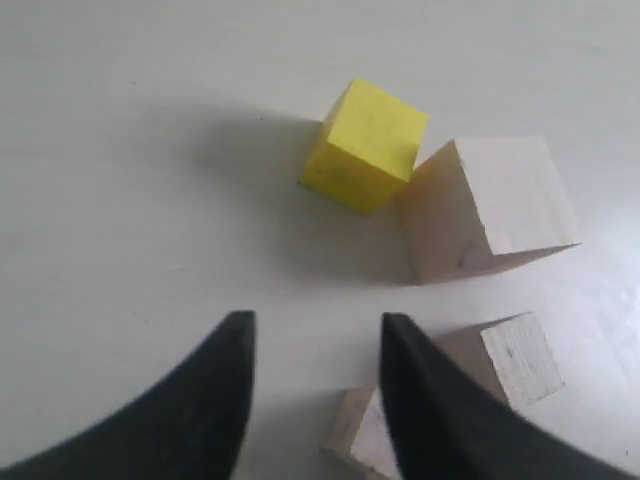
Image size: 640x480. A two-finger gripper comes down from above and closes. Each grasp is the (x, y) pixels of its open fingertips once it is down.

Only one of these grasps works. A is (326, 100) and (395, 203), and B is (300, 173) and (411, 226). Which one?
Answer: A

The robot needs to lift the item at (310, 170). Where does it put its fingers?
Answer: [[333, 98], [387, 206]]

